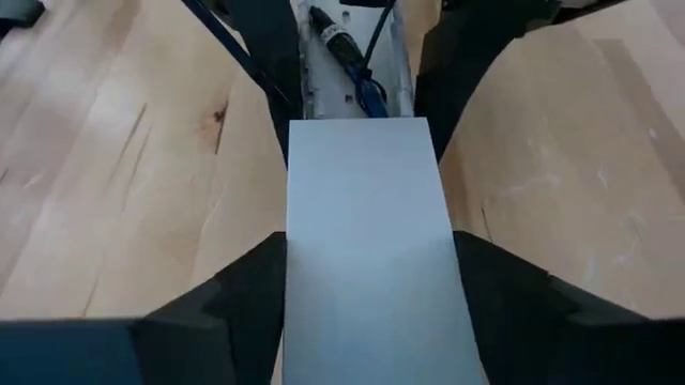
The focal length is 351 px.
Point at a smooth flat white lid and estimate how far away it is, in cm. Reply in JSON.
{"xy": [368, 235], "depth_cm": 9.4}
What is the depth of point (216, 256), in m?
0.143
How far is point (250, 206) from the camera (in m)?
0.153
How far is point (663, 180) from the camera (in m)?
0.144
